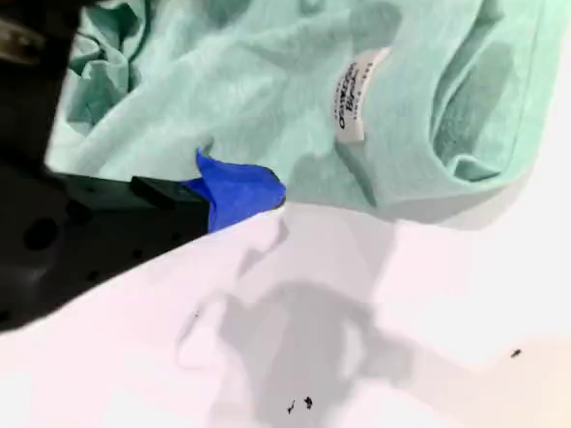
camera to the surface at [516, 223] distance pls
The surface at [516, 223] sits about 101 mm away.
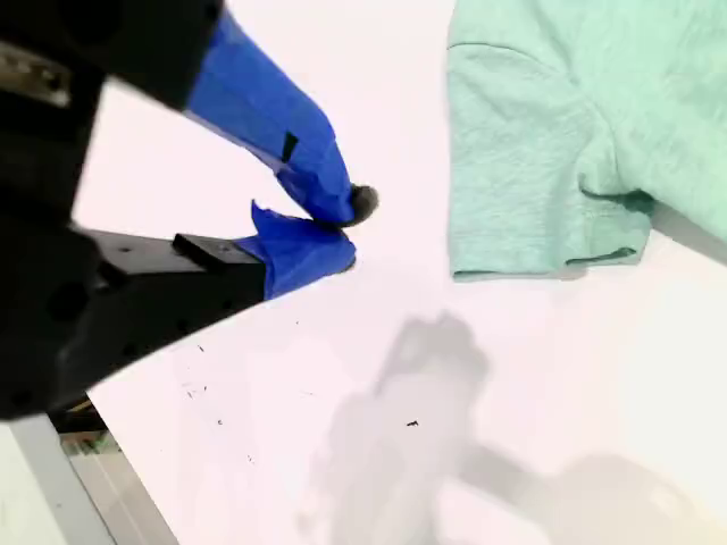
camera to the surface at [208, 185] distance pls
The surface at [208, 185] sits about 241 mm away.
